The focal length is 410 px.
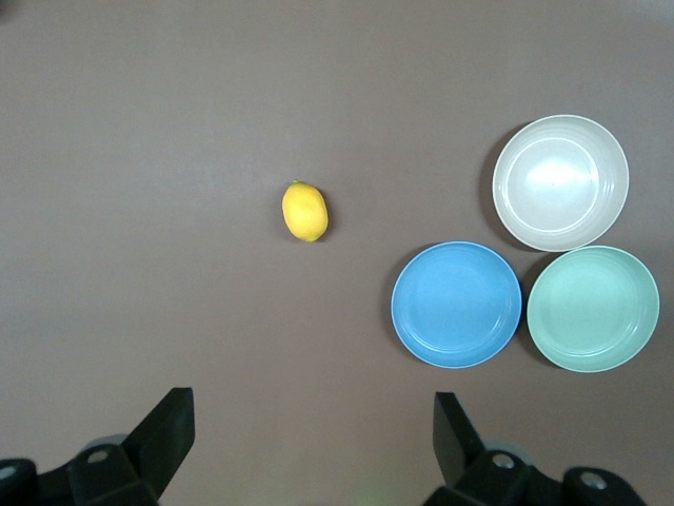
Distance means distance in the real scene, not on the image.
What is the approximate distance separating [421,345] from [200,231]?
1.286 feet

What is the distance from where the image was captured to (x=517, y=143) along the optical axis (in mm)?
594

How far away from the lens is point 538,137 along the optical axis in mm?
596

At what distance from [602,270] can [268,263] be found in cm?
51.6

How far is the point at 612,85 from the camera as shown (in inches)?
23.44

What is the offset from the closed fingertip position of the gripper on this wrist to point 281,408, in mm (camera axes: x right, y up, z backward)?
(-87, -188, -511)

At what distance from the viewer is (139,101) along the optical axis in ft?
2.03

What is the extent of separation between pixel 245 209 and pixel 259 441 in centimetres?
38.7

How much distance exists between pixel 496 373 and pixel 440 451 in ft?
1.87

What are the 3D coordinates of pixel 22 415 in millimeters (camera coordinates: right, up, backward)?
(-542, -270, -691)

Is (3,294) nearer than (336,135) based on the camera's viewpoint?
No

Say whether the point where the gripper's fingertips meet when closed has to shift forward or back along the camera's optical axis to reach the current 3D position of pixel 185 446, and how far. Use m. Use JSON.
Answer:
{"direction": "back", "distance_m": 0.021}

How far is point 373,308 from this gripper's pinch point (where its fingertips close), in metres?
0.49

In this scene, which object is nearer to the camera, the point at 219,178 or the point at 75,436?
the point at 219,178

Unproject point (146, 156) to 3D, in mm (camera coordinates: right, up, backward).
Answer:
(-300, 157, -630)

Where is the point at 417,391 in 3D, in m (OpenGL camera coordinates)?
(0.126, -0.218, -0.664)

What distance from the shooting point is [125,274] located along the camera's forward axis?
0.66 metres

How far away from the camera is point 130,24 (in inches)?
23.87

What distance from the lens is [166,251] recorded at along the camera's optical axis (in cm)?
64.8

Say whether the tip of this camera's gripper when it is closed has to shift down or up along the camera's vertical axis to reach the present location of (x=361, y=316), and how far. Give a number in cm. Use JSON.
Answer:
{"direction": "down", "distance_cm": 3.2}

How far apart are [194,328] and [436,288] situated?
394mm

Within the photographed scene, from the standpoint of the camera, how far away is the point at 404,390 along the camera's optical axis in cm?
66.5

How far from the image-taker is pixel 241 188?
632mm

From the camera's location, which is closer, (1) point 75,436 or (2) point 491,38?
(2) point 491,38

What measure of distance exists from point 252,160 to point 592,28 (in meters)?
0.54
